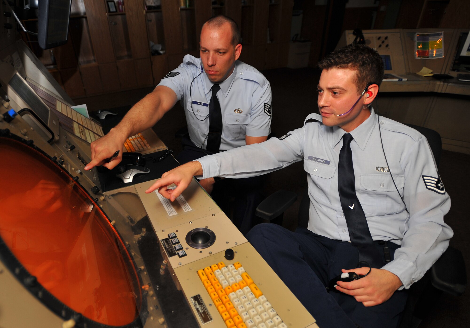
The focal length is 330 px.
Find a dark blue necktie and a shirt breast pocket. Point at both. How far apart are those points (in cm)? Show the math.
Dark blue necktie: at (354, 207), depth ≈ 101.8 cm
Shirt breast pocket: at (381, 193), depth ≈ 101.5 cm
Difference in the image plane ≈ 9.0 cm
Depth difference = 101.8 − 101.5 = 0.3 cm
Total distance = √(difference in the image plane² + depth difference²) = √(9.0² + 0.3²) = 9.0 cm
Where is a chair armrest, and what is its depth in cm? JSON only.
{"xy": [449, 272], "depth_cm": 83.5}
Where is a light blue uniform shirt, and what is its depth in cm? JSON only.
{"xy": [368, 185], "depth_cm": 101.8}
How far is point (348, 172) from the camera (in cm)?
103.2
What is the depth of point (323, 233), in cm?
107.7
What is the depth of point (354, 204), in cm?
102.0
